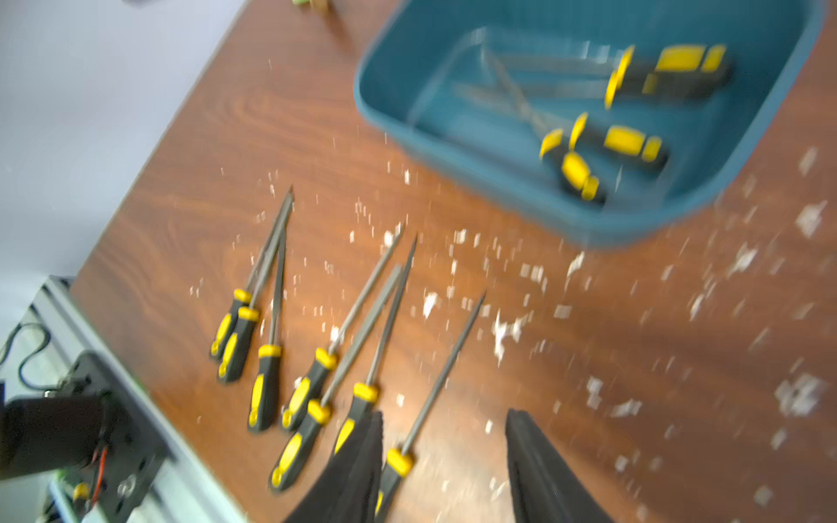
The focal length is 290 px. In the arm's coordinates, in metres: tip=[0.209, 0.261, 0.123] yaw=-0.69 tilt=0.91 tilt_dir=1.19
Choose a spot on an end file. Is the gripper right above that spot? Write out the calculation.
End file: pixel (446, 368)
Going straight down, the gripper lands at: (496, 412)
Offset right in the picture ≈ -0.033 m
Offset up in the picture ≈ 0.024 m
Picture right, in the arm's axes = (cos(yaw), sin(yaw)) = (cos(-0.69), sin(-0.69)) = (0.771, -0.637)
Picture up, in the arm's axes = (-sin(yaw), cos(yaw)) = (0.637, 0.771)
Move = offset right · picture right + offset up · picture up = -0.033 · (0.771, -0.637) + 0.024 · (0.637, 0.771) = (-0.010, 0.040) m
Target = tip + move = (0.209, 0.261) + (-0.010, 0.040) = (0.199, 0.301) m
Length of the move = √((-0.010)² + 0.040²) = 0.041 m
Lined up (within 0.02 m)? 0.041 ≥ 0.02, so no
